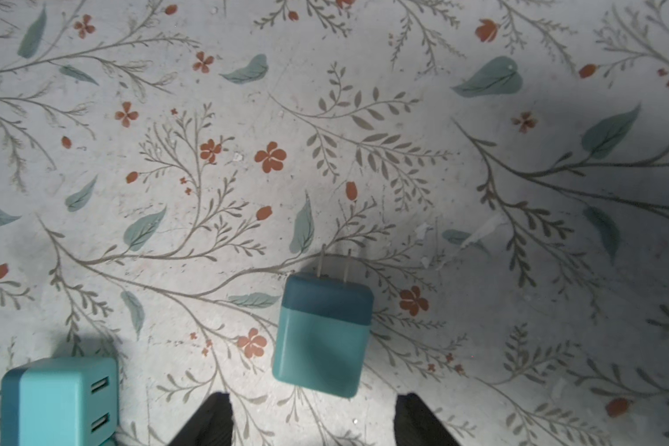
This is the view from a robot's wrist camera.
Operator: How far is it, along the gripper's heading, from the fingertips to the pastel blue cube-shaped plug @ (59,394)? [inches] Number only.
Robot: 1.4
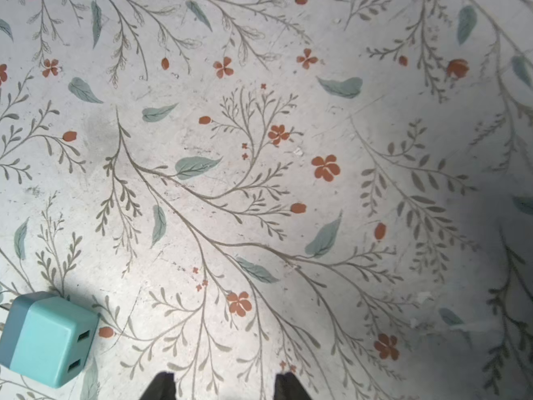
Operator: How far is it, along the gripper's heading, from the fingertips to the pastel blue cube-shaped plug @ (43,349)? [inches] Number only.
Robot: 2.0
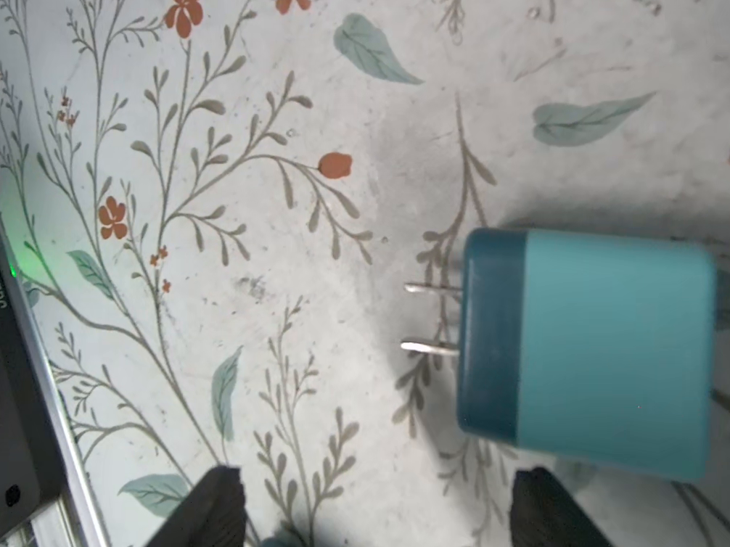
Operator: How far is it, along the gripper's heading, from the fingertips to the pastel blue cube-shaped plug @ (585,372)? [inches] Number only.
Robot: 0.3
